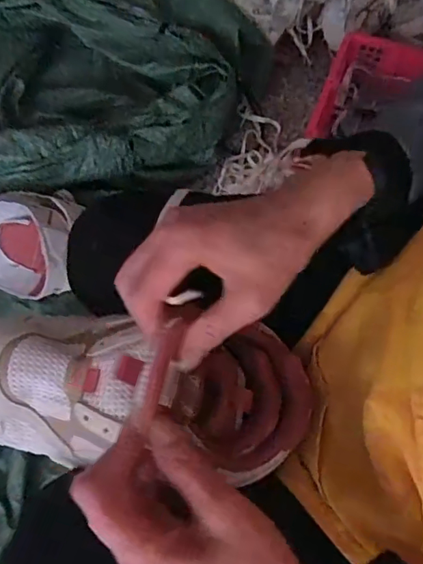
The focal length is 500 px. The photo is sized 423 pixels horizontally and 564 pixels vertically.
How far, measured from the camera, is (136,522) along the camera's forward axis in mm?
239

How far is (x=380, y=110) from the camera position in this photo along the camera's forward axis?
2.857 feet

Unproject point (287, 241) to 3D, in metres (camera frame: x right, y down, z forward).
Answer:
(0.045, -0.024, 0.294)

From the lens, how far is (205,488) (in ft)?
0.830

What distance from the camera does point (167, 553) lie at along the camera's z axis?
232 millimetres

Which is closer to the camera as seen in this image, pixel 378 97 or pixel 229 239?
pixel 229 239

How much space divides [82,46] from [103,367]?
2.277ft

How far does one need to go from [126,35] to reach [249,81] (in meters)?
0.226

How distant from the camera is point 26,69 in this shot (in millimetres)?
842

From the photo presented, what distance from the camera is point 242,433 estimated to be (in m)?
0.339

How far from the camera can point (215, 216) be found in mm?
301

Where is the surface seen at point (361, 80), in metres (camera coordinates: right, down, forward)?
(0.257, -0.348, 0.845)

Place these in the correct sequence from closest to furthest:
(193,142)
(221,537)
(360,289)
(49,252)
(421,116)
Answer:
(221,537), (360,289), (49,252), (193,142), (421,116)

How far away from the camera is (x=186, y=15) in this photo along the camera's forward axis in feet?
2.741

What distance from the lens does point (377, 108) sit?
87.0 centimetres

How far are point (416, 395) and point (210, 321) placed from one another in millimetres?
116

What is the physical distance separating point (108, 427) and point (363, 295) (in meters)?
0.189

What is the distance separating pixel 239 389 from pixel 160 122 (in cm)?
53.6

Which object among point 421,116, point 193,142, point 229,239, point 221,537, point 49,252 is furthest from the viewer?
point 421,116

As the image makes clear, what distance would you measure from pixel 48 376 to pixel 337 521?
0.207m

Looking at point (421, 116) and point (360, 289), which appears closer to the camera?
point (360, 289)

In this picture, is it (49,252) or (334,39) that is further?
(334,39)

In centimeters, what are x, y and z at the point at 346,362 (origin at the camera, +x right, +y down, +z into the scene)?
(9.1, 5.4, 34.1)
